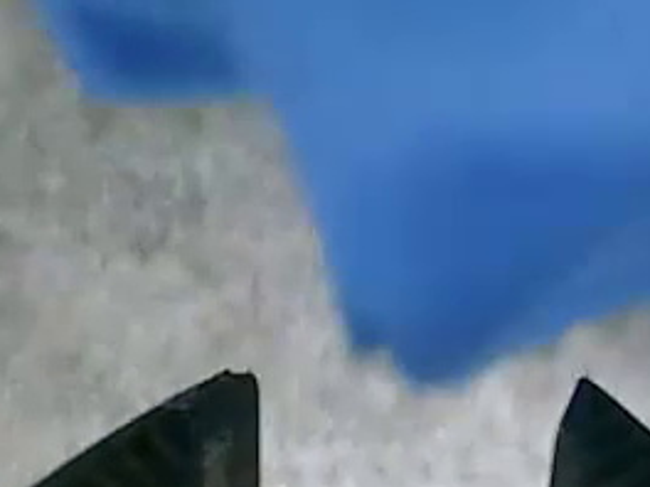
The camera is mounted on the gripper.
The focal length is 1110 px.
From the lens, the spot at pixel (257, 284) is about 15.9 cm away.
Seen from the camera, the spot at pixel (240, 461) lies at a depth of 12.5 cm.
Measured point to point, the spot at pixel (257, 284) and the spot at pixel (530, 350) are 4.1 cm apart.
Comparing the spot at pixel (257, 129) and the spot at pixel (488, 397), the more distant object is the spot at pixel (488, 397).
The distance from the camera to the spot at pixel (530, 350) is 16.2 cm.
